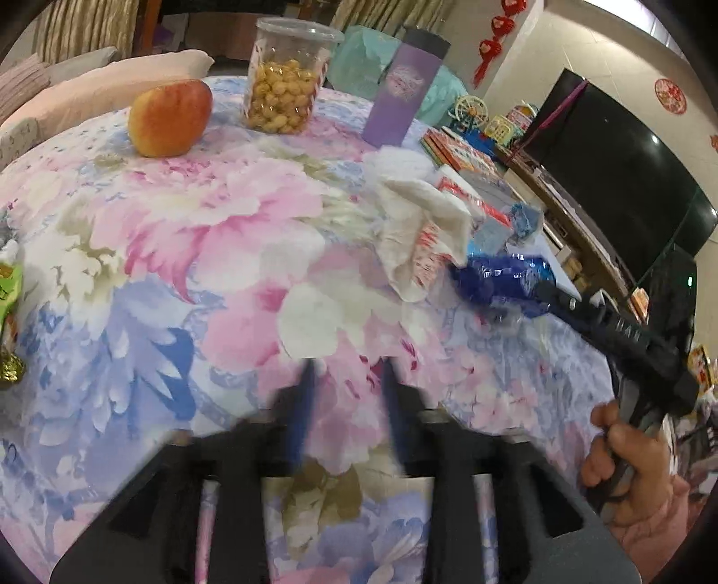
nearer item, the apple vs pixel (252,377) ... Pixel (252,377)
d(pixel (195,274), pixel (462,417)) ... 18.6 cm
the snack jar/pixel (539,164) closer to camera ... The snack jar
